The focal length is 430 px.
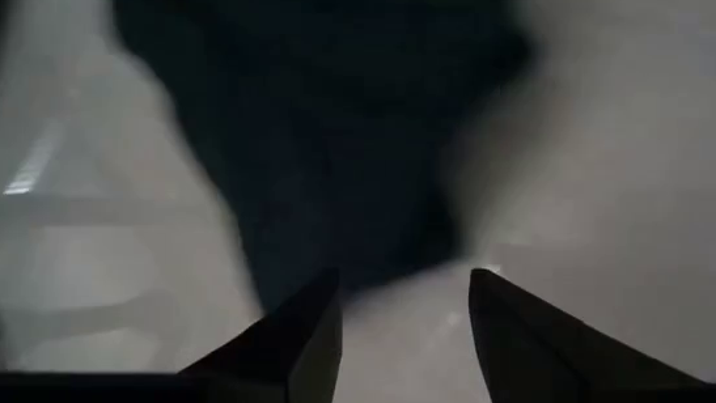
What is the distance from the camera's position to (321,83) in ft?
0.71

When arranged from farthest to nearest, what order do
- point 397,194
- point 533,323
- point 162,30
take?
1. point 162,30
2. point 397,194
3. point 533,323

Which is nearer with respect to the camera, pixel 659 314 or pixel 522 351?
pixel 522 351

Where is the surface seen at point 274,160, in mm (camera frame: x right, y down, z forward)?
(-45, -22, 232)

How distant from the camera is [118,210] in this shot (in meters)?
0.32

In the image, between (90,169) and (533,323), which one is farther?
(90,169)

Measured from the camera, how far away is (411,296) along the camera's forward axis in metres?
0.19

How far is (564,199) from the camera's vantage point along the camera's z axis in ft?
0.50

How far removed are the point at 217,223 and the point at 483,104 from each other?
169 mm

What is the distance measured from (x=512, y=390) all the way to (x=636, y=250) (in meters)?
0.09

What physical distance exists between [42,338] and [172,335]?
186mm

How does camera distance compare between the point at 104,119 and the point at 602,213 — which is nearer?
the point at 602,213

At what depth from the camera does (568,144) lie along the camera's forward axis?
0.15m

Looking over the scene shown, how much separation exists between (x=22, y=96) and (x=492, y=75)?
0.45 meters

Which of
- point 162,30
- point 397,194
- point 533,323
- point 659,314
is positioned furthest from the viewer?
point 162,30

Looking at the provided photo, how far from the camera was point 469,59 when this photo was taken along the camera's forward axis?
6.90 inches

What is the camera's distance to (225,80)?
10.08 inches

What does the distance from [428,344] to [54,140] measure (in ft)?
1.23

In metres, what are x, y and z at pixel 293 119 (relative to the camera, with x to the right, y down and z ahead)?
(-0.034, -0.043, 0.226)

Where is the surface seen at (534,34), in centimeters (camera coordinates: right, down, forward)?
(6.8, -6.4, 16.1)

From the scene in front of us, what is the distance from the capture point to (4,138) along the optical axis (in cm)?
43.5

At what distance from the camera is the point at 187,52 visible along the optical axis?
0.28 meters

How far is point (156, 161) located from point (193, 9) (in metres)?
0.10
